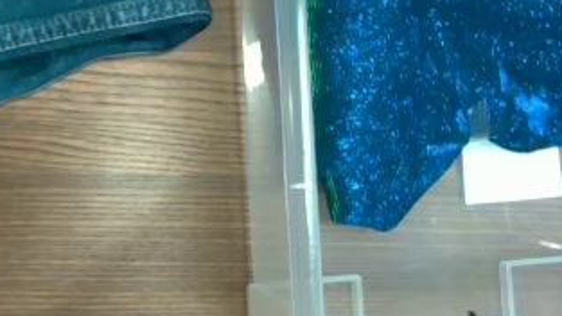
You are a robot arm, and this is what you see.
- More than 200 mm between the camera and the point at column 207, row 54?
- Yes
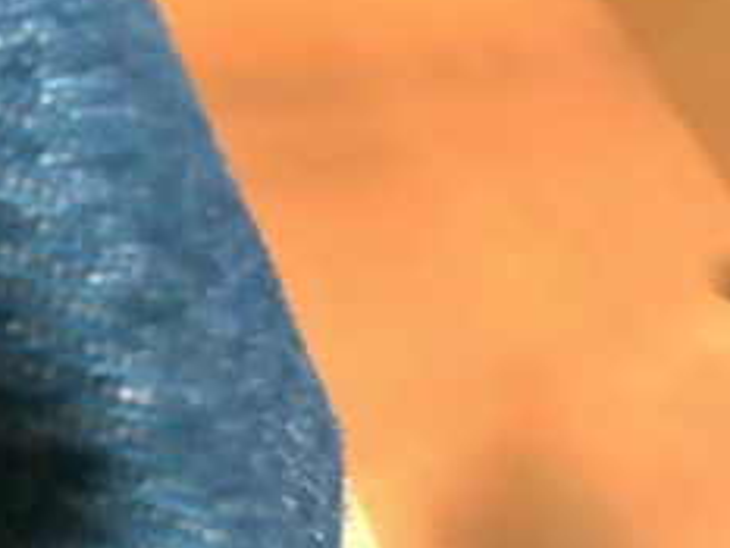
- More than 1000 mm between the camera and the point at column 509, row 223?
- No
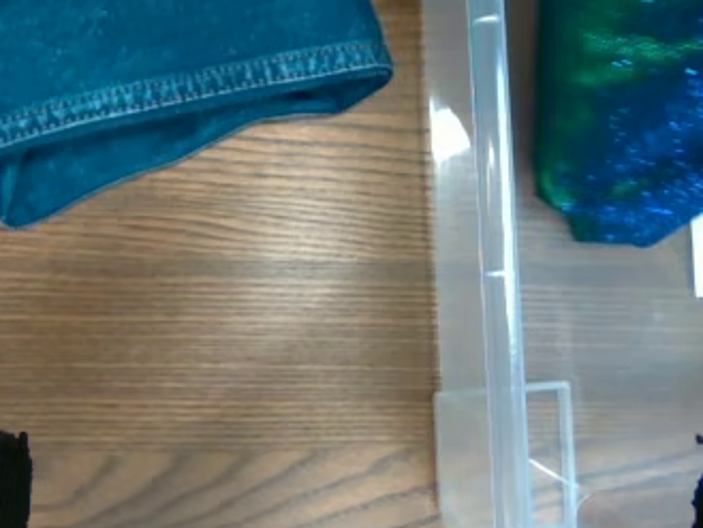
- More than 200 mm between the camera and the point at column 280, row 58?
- Yes
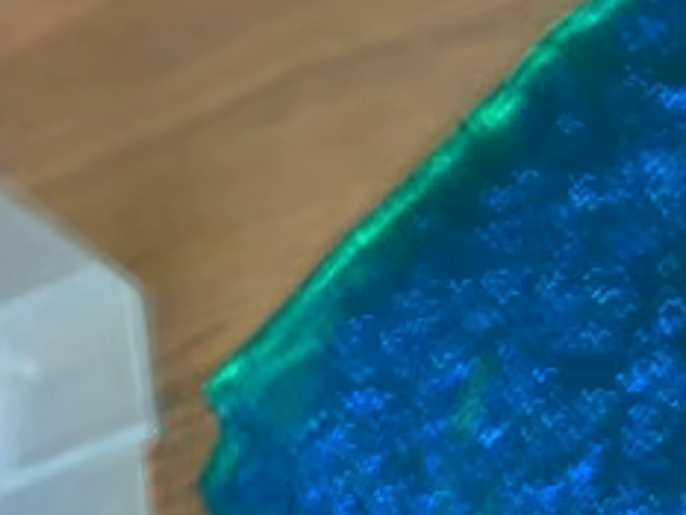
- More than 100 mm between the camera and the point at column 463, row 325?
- Yes
